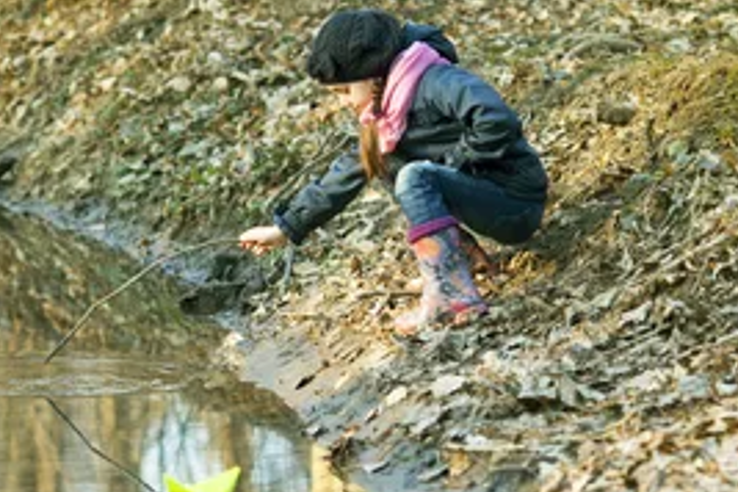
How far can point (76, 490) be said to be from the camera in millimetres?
16358

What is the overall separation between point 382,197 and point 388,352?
4.28 metres

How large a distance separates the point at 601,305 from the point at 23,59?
16.1m

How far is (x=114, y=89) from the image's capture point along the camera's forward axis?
29760 millimetres

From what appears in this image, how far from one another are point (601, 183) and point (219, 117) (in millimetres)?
7829

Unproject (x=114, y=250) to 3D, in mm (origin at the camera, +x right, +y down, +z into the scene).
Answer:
(-1590, 25, 26524)

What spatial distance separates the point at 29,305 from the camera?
23.8 meters

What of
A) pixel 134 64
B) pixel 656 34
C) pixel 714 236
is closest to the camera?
pixel 714 236

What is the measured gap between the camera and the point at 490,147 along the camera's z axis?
59.3 ft

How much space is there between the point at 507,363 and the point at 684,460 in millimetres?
2960

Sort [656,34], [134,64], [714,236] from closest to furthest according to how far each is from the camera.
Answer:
[714,236]
[656,34]
[134,64]

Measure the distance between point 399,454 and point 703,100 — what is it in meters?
4.12

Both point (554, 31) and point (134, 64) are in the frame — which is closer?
point (554, 31)

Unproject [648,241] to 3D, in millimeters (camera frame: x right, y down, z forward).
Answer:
(1192, -17, 18208)

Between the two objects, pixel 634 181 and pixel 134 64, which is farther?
pixel 134 64

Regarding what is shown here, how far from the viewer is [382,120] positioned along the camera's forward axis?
18.3 meters

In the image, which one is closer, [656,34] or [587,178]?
[587,178]

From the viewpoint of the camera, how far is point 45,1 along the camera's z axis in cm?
3419

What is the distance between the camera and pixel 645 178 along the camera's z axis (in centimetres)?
1917

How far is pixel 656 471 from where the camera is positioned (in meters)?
13.9

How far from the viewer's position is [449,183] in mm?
17975

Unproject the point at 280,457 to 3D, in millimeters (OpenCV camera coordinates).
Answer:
(-364, 871, 17486)

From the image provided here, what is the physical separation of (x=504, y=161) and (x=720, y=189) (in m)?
1.01
